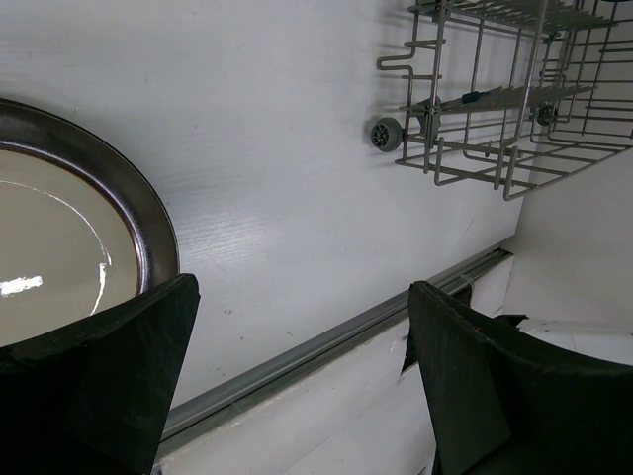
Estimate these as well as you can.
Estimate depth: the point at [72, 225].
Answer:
around 249mm
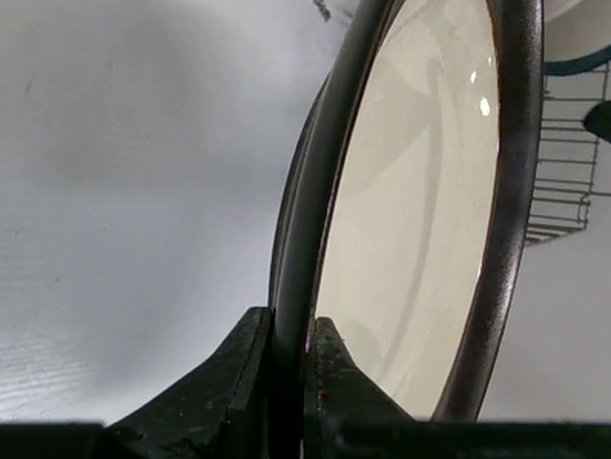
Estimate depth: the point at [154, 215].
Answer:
around 375mm
